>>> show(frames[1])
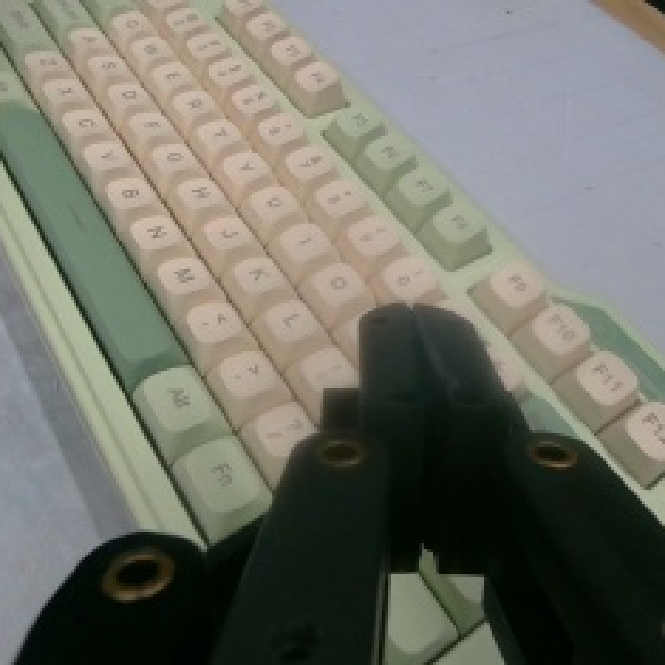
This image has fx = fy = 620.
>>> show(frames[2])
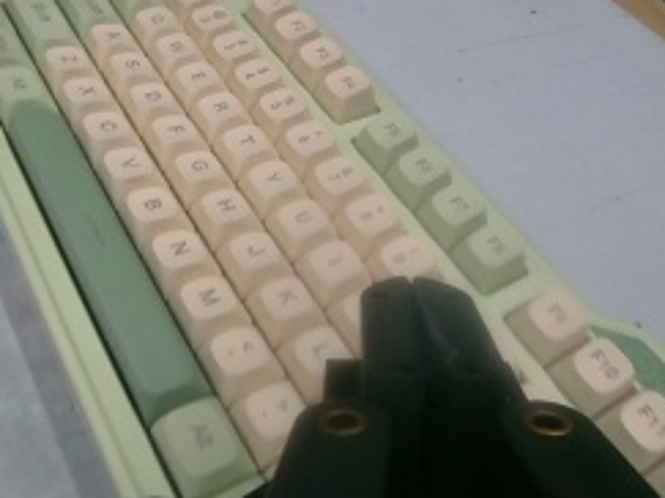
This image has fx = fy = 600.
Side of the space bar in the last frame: left.
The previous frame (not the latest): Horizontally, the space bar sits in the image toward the left.
